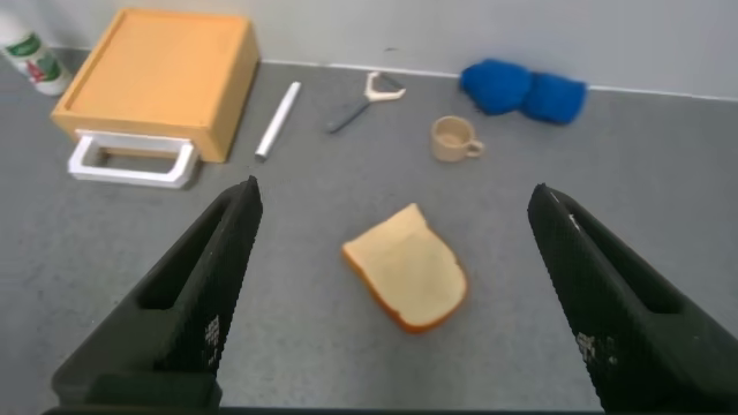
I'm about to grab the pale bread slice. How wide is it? The real-world width of the pale bread slice is close to 10.5 cm.
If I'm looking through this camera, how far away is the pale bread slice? The camera is separated from the pale bread slice by 42.8 cm.
